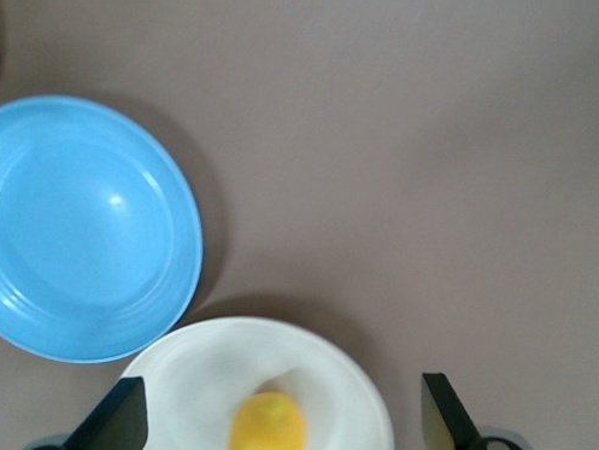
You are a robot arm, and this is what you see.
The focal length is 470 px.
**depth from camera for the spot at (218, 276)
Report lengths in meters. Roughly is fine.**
The camera is 0.36 m from the spot at (218, 276).

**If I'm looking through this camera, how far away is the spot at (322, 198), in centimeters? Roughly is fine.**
The spot at (322, 198) sits about 34 cm away.

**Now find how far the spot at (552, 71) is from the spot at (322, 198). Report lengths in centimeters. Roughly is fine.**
Roughly 18 cm in a straight line.

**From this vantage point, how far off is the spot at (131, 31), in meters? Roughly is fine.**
0.32 m, roughly.

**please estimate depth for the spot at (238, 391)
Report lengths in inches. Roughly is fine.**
Estimated at 15 in.

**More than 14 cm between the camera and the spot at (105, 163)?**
Yes

